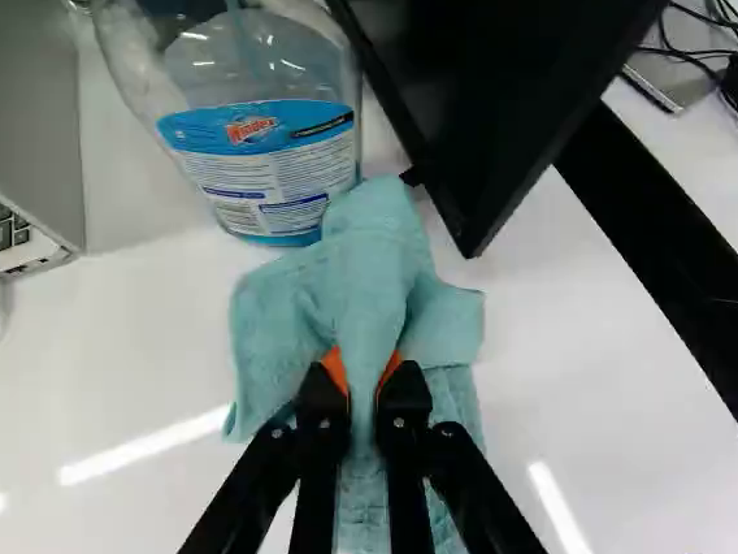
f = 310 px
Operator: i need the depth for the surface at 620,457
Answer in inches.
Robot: 7.4 in
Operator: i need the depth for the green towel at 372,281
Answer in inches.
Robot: 6.5 in
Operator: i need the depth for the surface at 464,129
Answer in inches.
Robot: 6.2 in
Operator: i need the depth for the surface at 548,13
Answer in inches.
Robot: 3.9 in
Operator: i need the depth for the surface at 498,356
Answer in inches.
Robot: 8.4 in
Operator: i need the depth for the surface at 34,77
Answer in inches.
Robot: 9.5 in
